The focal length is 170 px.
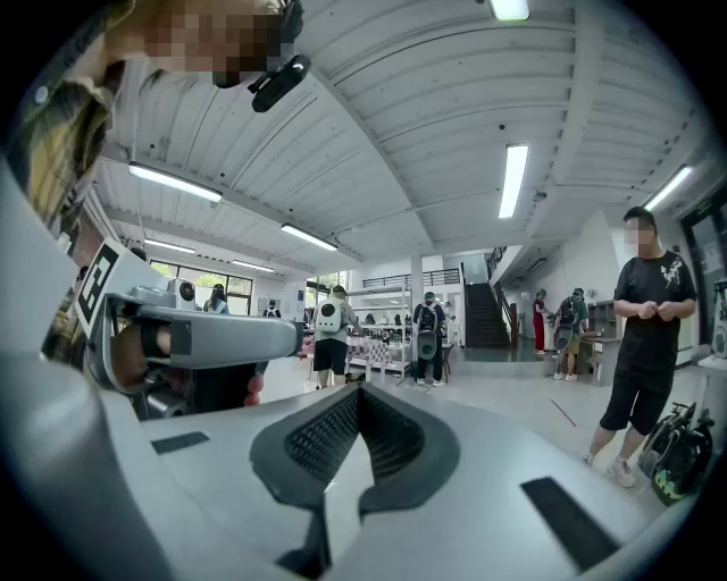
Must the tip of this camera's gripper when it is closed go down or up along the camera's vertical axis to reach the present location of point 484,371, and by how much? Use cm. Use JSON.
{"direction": "down", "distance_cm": 138.4}

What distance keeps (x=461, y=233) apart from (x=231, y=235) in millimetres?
4852

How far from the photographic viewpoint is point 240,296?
14.882 feet

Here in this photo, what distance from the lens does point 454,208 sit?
7.695 feet

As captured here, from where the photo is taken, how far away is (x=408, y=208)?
222.6 centimetres

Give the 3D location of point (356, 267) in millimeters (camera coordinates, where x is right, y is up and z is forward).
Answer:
(-212, 853, 4831)

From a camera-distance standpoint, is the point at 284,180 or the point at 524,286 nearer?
the point at 284,180

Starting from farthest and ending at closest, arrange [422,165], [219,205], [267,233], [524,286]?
[524,286] > [267,233] > [219,205] > [422,165]

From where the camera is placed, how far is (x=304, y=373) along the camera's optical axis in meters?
3.155

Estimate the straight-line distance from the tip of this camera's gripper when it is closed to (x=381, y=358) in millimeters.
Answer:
2633

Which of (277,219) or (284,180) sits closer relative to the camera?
(284,180)

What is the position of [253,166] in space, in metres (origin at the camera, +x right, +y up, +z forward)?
(-1.290, 1.545, 1.527)

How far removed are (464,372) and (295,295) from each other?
490.6 centimetres

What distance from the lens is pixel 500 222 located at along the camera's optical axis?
2512 millimetres

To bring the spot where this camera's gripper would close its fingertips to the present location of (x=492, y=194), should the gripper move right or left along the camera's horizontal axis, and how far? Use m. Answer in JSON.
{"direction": "right", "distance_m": 1.836}

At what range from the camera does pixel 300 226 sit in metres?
2.906

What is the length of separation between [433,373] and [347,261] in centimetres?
355.0

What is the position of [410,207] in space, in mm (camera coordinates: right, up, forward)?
(656, 1258, 2189)

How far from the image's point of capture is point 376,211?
8.532 ft

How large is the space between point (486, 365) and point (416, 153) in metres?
3.610

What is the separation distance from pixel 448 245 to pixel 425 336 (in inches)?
79.89

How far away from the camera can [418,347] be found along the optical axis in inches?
103.02

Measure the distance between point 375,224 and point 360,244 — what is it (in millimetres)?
918

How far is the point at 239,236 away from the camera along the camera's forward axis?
315.8cm

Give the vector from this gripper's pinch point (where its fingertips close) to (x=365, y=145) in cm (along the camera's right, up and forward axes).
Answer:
(2.2, 148.1, 120.3)

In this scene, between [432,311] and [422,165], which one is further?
[432,311]

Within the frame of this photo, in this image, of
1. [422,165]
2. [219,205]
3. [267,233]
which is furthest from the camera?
[267,233]
